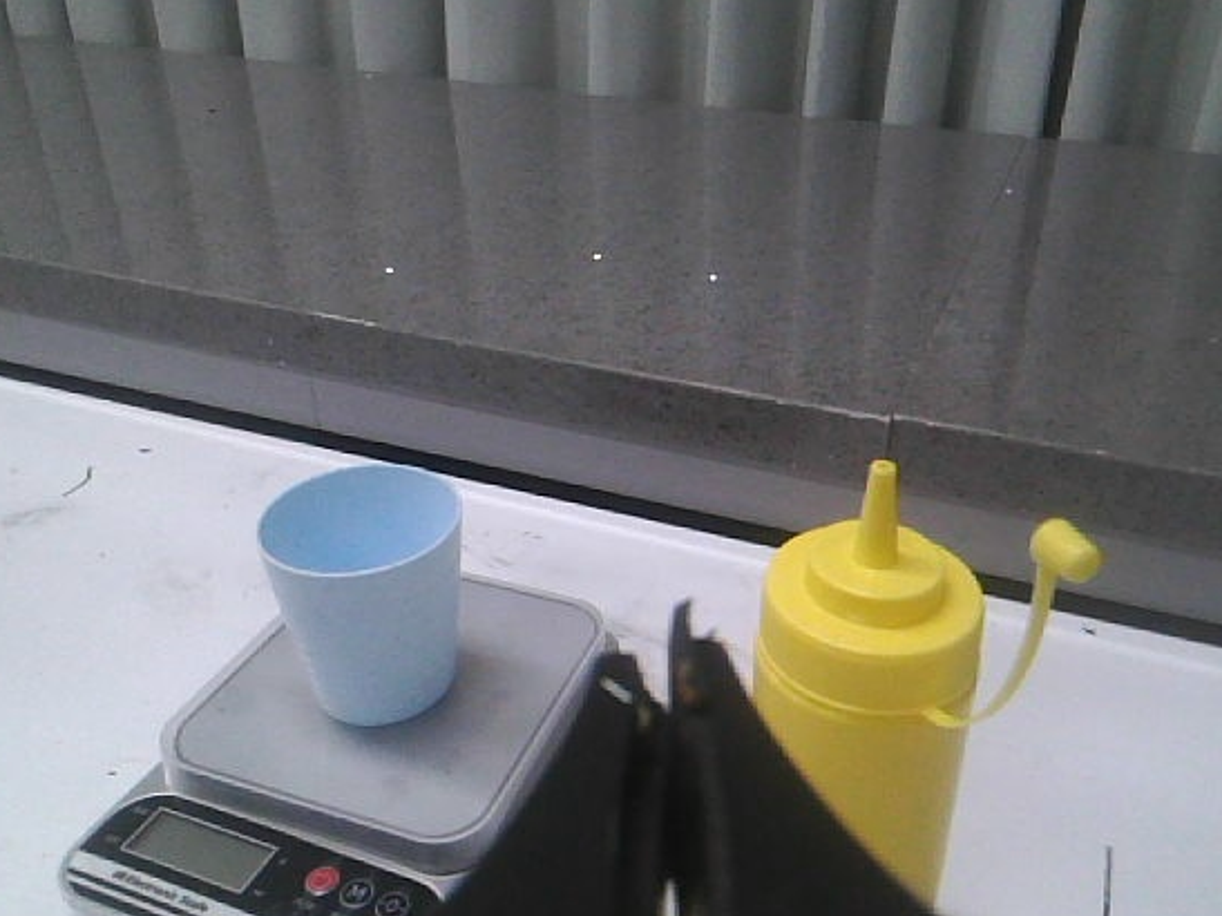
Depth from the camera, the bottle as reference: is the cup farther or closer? farther
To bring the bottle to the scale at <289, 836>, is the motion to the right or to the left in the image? left
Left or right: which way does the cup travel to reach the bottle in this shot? right
